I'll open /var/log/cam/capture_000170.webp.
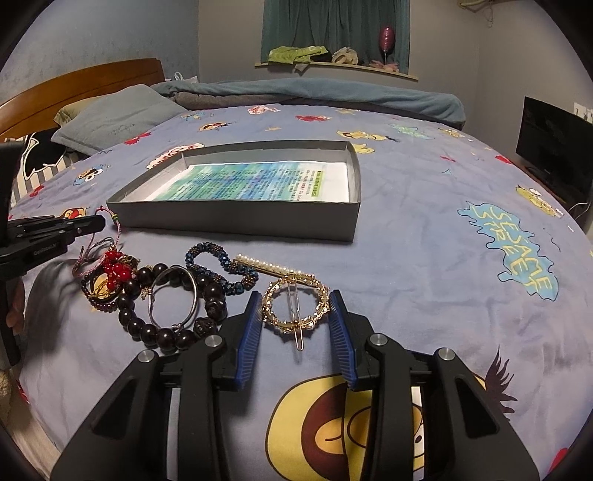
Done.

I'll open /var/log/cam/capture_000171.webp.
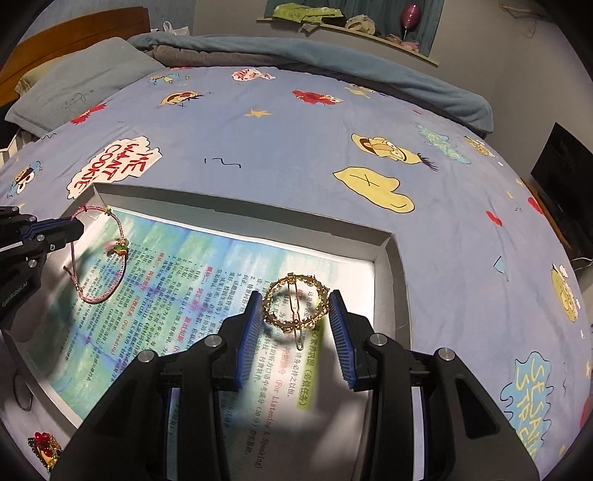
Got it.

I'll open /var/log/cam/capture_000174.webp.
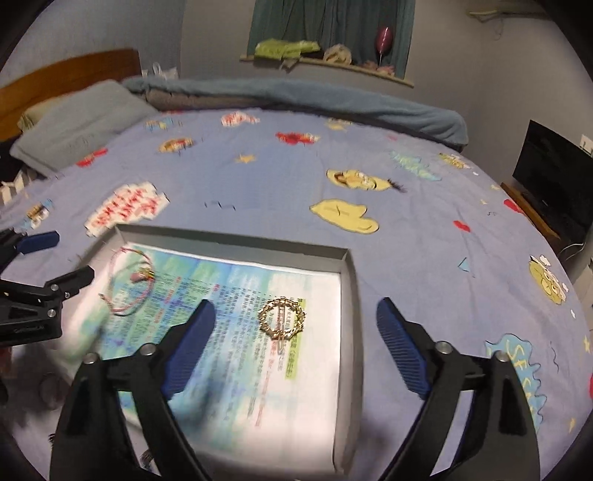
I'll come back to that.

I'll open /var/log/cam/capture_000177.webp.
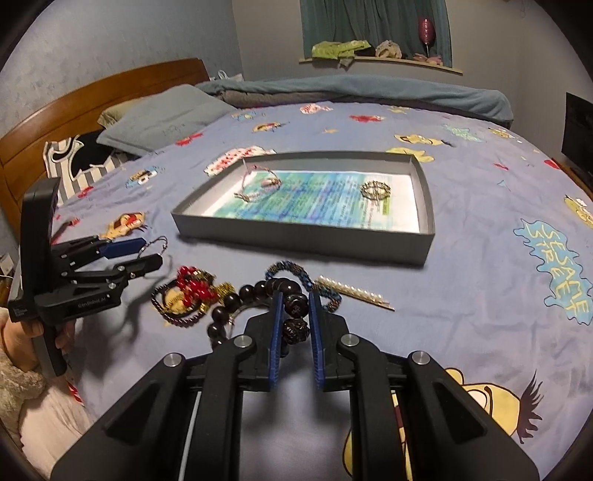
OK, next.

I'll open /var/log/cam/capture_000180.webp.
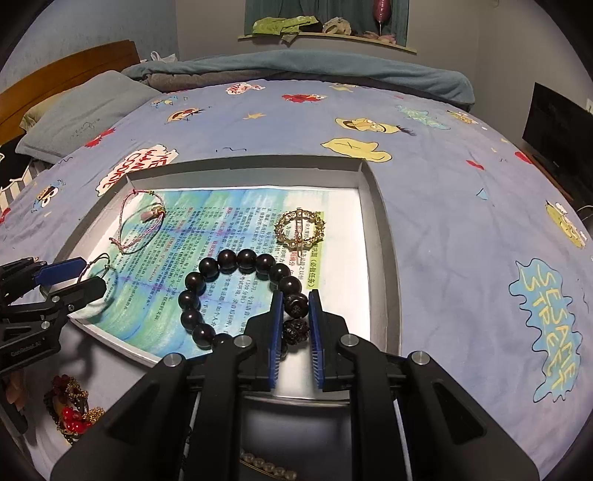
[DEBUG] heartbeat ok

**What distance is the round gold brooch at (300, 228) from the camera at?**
The depth is 0.184 m.

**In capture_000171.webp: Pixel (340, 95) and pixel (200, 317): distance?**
About 0.652 m apart.

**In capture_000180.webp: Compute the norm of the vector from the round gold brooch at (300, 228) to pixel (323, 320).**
They're about 0.103 m apart.

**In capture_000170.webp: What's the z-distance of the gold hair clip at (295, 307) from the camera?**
About 0.134 m from the camera.

